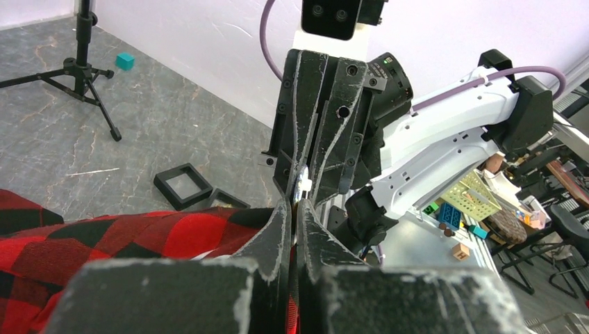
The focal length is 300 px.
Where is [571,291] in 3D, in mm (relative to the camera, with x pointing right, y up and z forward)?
(2853, -1288, 3118)

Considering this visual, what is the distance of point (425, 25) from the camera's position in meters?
0.63

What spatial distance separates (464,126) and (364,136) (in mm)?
147

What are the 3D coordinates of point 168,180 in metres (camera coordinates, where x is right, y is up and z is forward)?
(-0.224, -0.022, 0.511)

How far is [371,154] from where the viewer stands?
34.4cm

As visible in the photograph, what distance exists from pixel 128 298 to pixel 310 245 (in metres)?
0.06

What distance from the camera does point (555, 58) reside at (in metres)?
0.63

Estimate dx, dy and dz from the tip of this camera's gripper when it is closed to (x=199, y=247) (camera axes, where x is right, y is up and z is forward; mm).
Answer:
(-63, -33, 46)

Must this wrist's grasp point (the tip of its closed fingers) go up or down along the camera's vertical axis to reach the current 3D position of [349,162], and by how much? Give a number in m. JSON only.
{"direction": "up", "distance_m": 0.023}

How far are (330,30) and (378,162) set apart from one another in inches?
7.02

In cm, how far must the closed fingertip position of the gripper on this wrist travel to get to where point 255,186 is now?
47.2

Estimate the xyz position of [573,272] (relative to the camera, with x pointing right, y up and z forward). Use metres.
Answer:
(3.111, -1.185, 3.381)

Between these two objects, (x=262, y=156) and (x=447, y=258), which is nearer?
(x=262, y=156)

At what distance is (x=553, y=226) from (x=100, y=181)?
11.883 ft

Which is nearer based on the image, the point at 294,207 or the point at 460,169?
the point at 294,207

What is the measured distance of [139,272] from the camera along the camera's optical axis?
1.30 inches

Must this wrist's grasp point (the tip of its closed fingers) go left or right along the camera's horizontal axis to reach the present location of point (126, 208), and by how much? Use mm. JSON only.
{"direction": "left", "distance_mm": 253}

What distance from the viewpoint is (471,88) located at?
1.188 ft

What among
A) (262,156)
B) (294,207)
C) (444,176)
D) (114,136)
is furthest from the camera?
(114,136)

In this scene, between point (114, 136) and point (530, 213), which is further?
point (530, 213)

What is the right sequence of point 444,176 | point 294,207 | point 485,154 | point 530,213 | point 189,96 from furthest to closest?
1. point 530,213
2. point 189,96
3. point 444,176
4. point 485,154
5. point 294,207

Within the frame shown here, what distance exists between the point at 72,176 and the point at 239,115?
1.301 ft

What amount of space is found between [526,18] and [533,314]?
2765 mm

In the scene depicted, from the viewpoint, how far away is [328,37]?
22.9 centimetres

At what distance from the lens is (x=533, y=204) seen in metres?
3.36

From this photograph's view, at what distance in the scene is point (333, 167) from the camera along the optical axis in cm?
22.7

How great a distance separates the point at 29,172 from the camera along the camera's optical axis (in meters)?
0.40
